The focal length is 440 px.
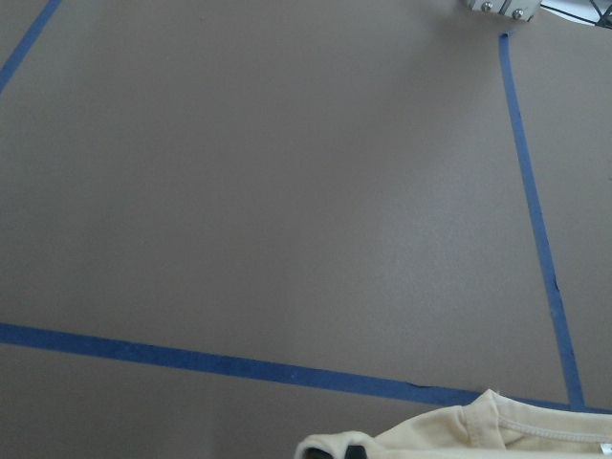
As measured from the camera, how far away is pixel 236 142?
319mm

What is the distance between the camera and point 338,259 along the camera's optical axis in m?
0.28

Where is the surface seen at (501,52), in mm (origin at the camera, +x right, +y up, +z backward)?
(185, 170, -420)

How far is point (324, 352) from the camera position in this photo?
251 mm

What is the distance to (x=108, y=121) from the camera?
311mm

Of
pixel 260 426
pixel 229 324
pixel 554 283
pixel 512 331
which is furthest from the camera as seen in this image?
pixel 554 283

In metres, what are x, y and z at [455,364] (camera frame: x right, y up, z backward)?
(0.087, -0.077, -0.258)

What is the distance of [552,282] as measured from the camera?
0.30m

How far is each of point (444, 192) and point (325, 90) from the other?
0.414 ft

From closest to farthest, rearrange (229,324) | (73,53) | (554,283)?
(229,324)
(554,283)
(73,53)

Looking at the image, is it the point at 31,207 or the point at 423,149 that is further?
the point at 423,149

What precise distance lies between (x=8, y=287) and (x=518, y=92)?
0.41 metres

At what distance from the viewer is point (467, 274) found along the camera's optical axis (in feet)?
0.95

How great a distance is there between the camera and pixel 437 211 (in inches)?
12.31

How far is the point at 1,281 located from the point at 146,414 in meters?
0.11

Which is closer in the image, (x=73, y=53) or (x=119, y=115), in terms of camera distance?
(x=119, y=115)

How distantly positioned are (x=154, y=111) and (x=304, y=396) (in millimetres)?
223

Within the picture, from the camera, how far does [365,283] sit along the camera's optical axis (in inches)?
10.90

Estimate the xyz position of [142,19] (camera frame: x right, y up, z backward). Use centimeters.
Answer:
(-13.8, 17.8, -37.1)

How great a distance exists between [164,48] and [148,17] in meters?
0.04

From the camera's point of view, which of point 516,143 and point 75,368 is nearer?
point 75,368

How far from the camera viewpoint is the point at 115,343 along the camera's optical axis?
0.777 ft

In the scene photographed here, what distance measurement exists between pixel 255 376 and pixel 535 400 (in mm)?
161
